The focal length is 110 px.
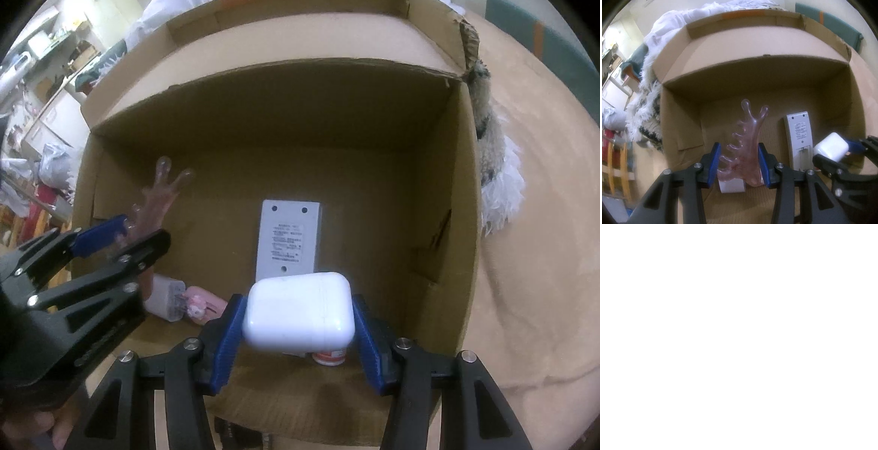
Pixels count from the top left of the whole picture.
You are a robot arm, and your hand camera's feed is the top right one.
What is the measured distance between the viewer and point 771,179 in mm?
65

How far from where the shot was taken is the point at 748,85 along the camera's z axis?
156mm

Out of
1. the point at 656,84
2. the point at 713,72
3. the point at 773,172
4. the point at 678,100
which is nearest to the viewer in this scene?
the point at 773,172

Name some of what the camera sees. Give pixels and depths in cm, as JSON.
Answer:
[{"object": "white block", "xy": [732, 186], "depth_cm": 15.0}, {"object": "cardboard box", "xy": [757, 46], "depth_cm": 10.3}, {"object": "translucent pink comb-like scraper", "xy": [745, 143], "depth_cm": 11.2}]

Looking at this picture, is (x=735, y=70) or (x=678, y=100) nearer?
(x=735, y=70)

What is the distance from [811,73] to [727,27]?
0.200m

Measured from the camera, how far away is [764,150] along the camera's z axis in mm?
102

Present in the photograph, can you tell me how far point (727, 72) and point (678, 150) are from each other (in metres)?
0.112

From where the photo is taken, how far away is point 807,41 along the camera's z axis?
112 mm

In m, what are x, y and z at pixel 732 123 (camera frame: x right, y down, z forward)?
(-0.011, 0.011, 0.192)

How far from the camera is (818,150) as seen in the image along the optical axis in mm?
108

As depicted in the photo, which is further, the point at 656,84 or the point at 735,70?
the point at 656,84

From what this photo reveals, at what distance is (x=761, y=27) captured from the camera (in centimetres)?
15.7

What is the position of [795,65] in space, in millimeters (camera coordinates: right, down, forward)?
(70, -63, 106)

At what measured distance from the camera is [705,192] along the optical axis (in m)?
0.145

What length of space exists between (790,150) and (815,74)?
13.7 centimetres

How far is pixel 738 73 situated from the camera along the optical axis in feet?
0.382

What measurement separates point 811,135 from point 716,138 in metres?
0.173
